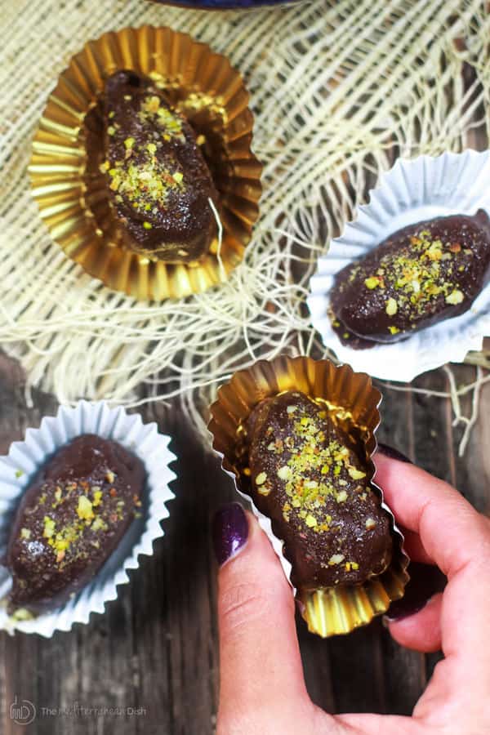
Q: I'd like the distance from the camera to the chocolate covered date @ (316,494).
A: Approx. 23.5 centimeters
Q: I'd like the distance from the camera to the surface at (256,613).
A: Approx. 23.1 centimeters
Q: I'd like the distance from the camera to the pleated gold paper cup @ (350,417).
A: Approx. 25.7 centimeters
Q: I'd like the distance from the camera to the surface at (465,478).
A: Approx. 27.0 centimeters
Q: I'd like the distance from the camera to the surface at (476,407).
A: Approx. 27.1 centimeters
Q: I'd like the distance from the camera to the surface at (259,66).
A: Approx. 27.2 centimeters
Q: I'd like to know the distance between the pleated gold paper cup @ (350,417) and the chocolate covered date @ (316,494).
A: Approx. 2.8 centimeters
